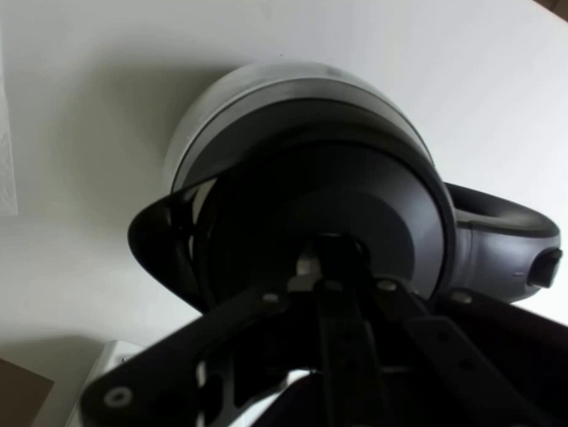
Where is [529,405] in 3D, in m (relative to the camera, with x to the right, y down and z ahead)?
(0.041, 0.032, 0.078)

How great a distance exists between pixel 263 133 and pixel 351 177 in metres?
0.036

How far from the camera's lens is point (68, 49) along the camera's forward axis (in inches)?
13.41

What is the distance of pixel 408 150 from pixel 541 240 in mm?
85

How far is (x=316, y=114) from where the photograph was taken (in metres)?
0.173

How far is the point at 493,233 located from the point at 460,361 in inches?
4.81

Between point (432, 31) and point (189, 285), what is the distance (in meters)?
0.296

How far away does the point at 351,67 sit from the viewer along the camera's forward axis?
0.370m

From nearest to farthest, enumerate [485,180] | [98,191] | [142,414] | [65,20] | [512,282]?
[142,414] < [512,282] < [65,20] < [98,191] < [485,180]

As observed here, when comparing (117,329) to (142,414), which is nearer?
(142,414)

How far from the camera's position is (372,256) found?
17.3cm

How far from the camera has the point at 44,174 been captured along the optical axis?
1.198ft

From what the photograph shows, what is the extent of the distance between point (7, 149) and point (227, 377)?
33.9cm

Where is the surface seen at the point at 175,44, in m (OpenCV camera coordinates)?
(-0.085, -0.132, 0.349)

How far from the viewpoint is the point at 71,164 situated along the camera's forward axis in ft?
1.199

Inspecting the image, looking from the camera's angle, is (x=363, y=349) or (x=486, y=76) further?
(x=486, y=76)

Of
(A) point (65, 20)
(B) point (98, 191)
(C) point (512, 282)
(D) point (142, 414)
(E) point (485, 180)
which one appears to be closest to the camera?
(D) point (142, 414)

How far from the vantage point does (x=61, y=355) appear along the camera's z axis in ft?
1.358

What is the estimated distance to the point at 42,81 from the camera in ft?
1.131

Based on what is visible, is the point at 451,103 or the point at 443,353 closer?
the point at 443,353

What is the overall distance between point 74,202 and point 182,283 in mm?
235

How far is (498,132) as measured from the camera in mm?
399

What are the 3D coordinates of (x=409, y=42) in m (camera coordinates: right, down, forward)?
(0.099, -0.135, 0.370)
